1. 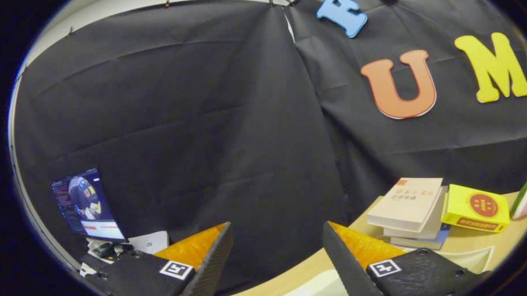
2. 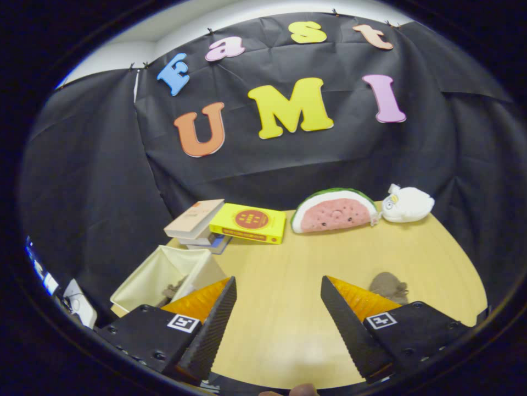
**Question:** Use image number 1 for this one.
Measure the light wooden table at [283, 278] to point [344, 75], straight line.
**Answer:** ~0.99 m

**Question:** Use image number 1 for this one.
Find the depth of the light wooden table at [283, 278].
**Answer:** I'd estimate 0.38 m.

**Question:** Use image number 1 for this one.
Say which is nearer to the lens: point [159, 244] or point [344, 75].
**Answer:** Point [159, 244] is closer.

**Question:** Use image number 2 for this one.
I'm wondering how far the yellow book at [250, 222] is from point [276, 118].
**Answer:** roughly 0.55 m

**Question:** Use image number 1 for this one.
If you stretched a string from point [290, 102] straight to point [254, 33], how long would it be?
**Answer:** Somewhere around 0.49 m.

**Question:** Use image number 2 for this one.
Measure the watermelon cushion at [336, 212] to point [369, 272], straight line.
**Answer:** Estimated: 0.25 m.

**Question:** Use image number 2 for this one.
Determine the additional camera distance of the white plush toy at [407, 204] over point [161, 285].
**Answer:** By about 0.06 m.

